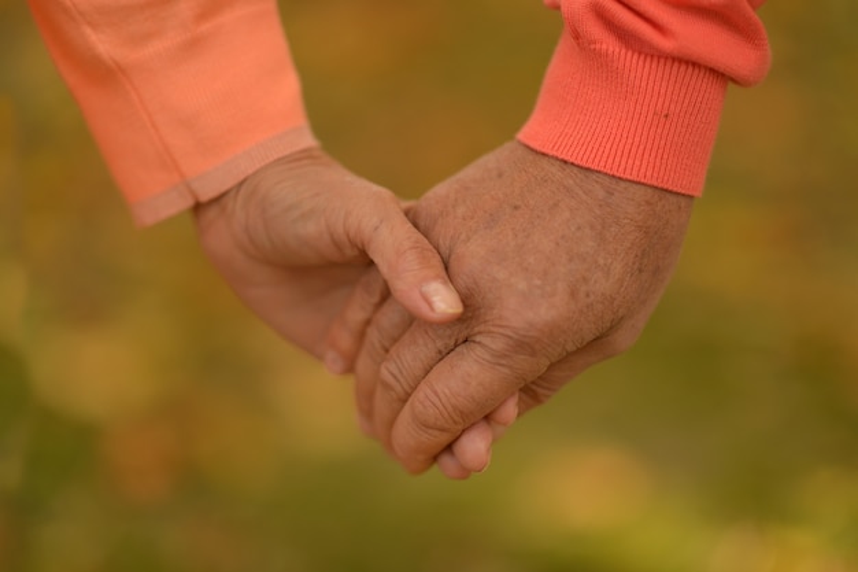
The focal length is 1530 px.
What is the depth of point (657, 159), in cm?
66.4
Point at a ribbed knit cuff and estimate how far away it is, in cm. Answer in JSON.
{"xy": [628, 115], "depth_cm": 66.2}
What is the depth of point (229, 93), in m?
0.744
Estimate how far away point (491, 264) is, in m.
0.669
